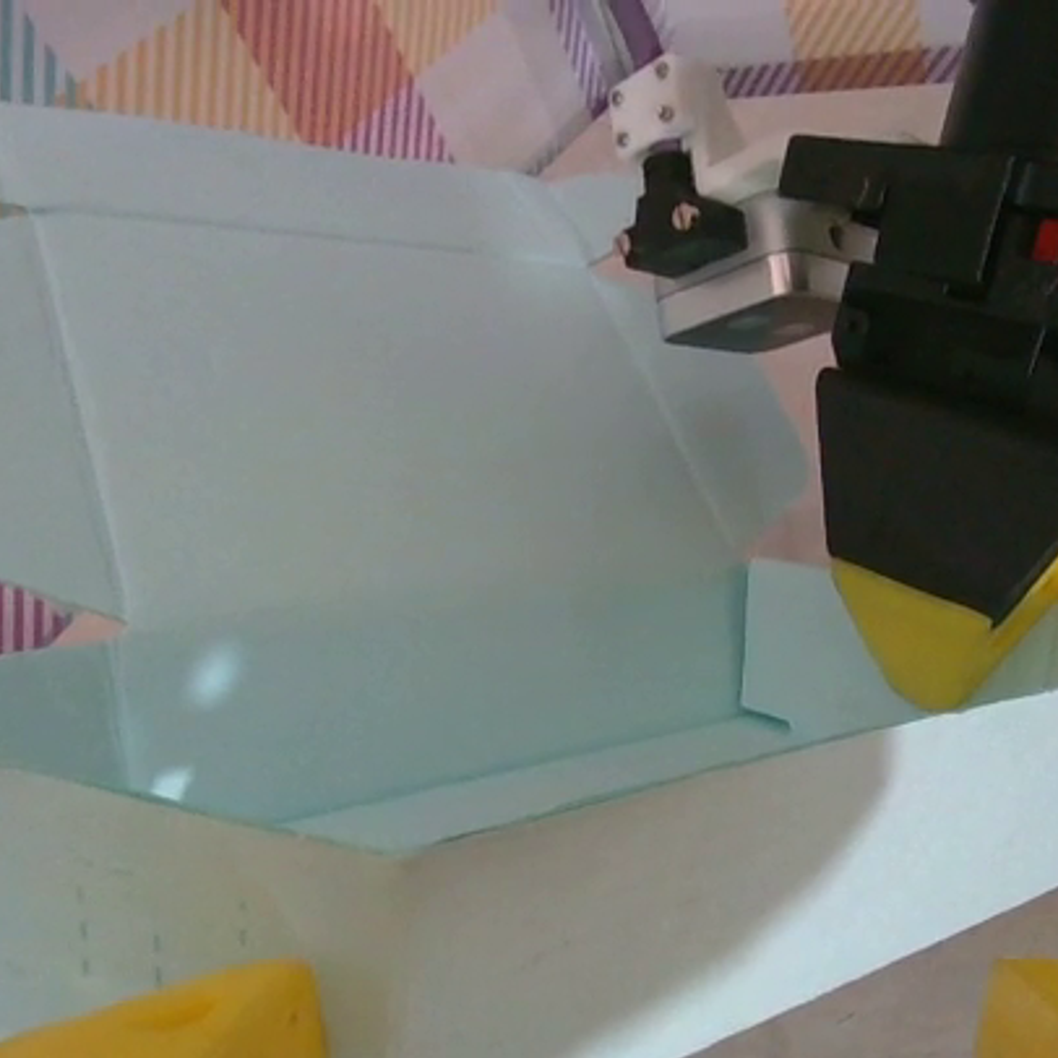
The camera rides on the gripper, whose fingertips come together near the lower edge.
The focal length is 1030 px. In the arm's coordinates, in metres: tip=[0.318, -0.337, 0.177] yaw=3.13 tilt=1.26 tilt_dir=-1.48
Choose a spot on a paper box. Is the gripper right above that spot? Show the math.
Paper box: at (454, 717)
Spot straight below the gripper: below the image
Gap right in the image ≈ -0.058 m
Gap up in the image ≈ 0.093 m
Image right, in the arm's axes = (cos(yaw), sin(yaw)) = (cos(3.13), sin(3.13)) = (-1.000, 0.012)
Image up, in the arm's axes = (-sin(yaw), cos(yaw)) = (-0.012, -1.000)
Move = gap right × image right + gap up × image up = -0.058 × (-1.000, 0.012) + 0.093 × (-0.012, -1.000) = (0.057, -0.094) m
New position = tip + move = (0.318, -0.337) + (0.057, -0.094) = (0.375, -0.431) m
Length of the move = √(0.057² + (-0.094)²) = 0.110 m
Lined up (within 0.02 m)? 0.110 ≥ 0.02, so no
